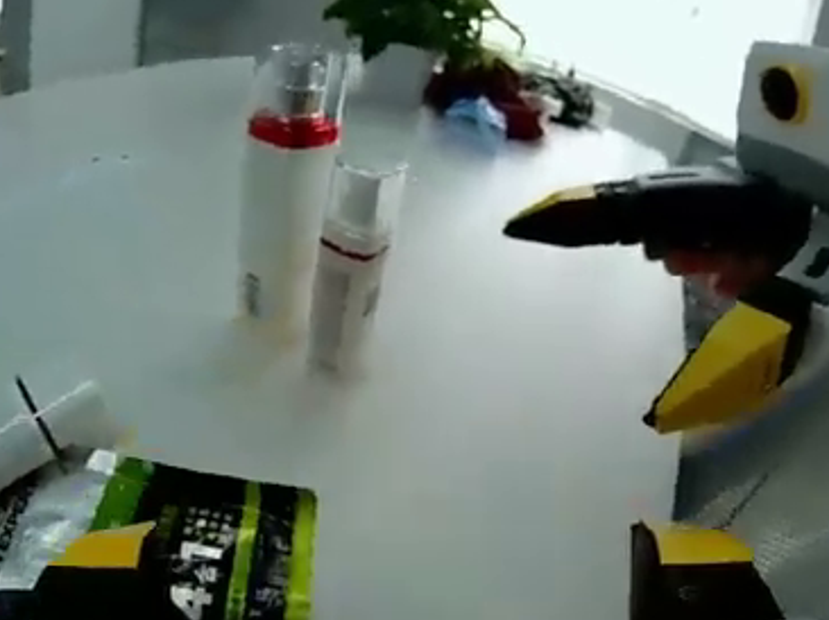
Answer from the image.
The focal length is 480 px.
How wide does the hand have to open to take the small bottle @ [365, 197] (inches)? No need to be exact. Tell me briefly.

To grasp the small bottle @ [365, 197], the gripper must open about 1 in.

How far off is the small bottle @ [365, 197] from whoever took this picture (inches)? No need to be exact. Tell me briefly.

The distance between the lens and the small bottle @ [365, 197] is 8 in.

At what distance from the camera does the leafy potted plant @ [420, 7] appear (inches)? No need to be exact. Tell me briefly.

From the viewpoint of this photo, the leafy potted plant @ [420, 7] is 28 in away.

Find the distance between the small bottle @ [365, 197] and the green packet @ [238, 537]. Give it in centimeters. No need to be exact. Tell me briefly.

The straight-line distance between the small bottle @ [365, 197] and the green packet @ [238, 537] is 15 cm.

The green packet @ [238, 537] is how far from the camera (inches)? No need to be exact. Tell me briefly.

In camera coordinates, the green packet @ [238, 537] has a depth of 7 in.

